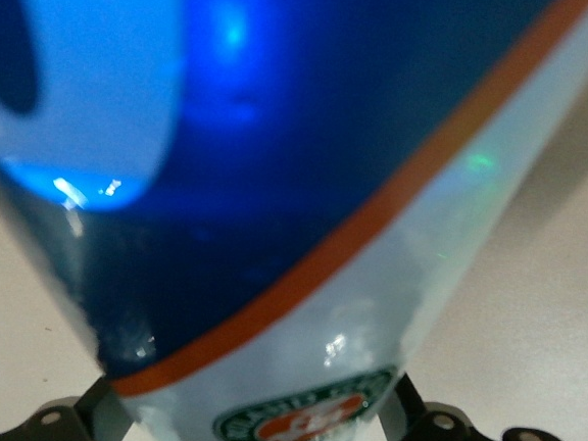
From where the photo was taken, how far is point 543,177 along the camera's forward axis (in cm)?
11.5

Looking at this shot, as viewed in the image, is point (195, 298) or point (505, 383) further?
point (505, 383)

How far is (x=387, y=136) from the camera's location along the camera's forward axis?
0.107 metres

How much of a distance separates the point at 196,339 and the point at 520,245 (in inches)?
4.79

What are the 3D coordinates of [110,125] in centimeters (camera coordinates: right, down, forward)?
(-4.9, -2.6, 10.5)

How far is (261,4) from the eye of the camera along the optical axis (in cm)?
8.3

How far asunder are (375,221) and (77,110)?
92 mm

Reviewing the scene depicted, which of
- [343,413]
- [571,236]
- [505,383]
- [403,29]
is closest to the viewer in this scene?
[403,29]

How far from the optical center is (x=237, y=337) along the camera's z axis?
14.5cm

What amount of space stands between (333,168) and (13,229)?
0.376 ft

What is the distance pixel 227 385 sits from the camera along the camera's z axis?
0.146 meters

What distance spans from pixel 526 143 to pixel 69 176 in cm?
13.2

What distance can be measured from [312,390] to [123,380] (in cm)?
6.9

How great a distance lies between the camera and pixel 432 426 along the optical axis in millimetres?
103

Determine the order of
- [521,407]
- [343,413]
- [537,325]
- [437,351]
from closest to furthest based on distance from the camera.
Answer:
[343,413] → [537,325] → [437,351] → [521,407]

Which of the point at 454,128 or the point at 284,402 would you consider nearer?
the point at 454,128

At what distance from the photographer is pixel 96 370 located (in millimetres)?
221

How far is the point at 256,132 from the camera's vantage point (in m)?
0.106

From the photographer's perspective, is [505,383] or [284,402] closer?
[284,402]

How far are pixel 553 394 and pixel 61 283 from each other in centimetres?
26.5

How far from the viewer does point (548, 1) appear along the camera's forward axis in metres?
0.084

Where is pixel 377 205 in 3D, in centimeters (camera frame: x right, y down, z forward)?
(2.6, -0.5, 12.5)

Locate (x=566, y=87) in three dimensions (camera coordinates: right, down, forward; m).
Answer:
(0.066, -0.032, 0.096)
